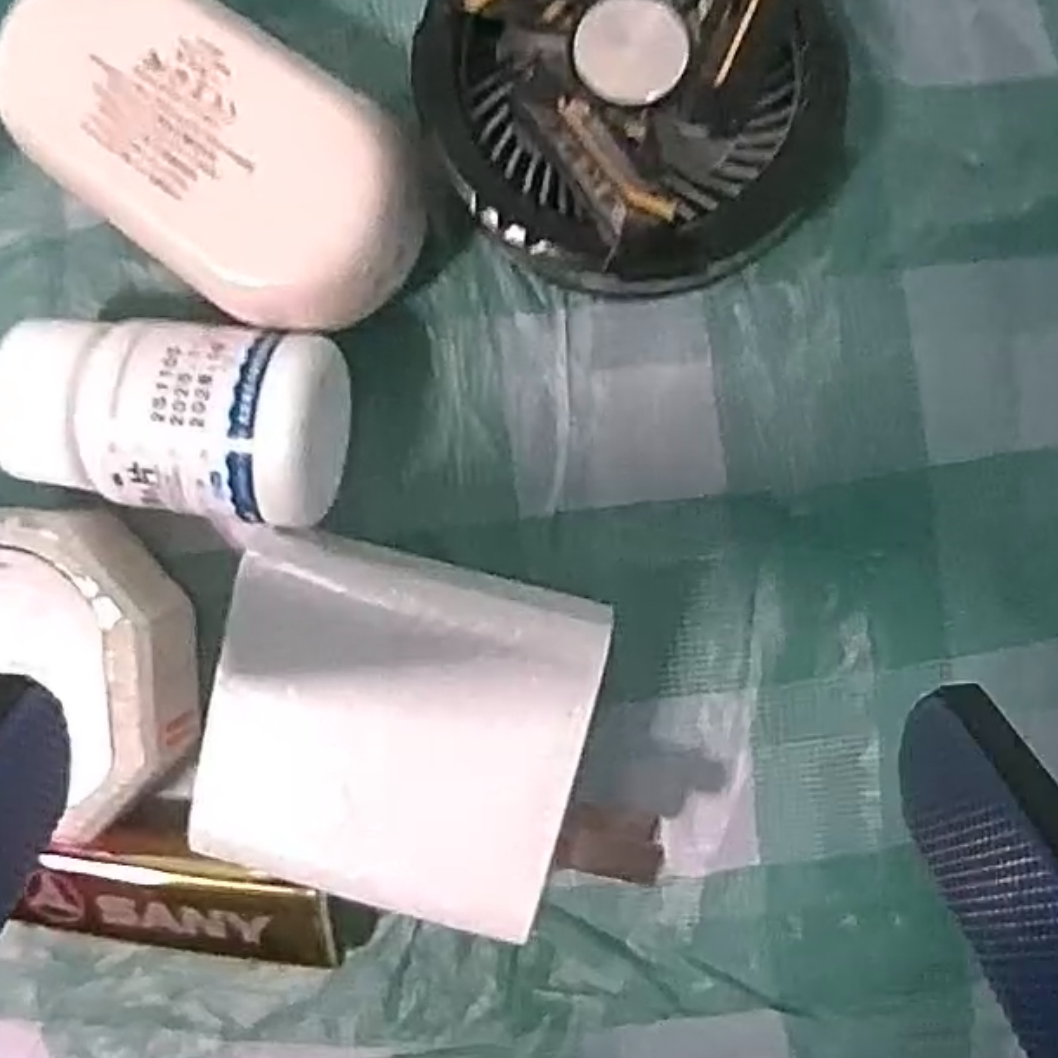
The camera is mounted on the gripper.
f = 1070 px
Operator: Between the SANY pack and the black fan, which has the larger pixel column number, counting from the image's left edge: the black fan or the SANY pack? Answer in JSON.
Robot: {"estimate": "the black fan"}
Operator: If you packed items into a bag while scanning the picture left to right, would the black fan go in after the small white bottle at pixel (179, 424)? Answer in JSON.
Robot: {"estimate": "yes"}
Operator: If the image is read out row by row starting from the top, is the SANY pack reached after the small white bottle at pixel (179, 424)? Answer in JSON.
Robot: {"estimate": "yes"}
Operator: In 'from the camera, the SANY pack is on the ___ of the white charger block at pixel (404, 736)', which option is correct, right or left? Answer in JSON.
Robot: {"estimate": "left"}
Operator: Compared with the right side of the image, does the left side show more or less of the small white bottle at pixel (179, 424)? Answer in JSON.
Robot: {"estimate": "more"}
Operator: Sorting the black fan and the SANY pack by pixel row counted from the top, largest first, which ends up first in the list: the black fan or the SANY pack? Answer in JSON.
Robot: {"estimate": "the SANY pack"}
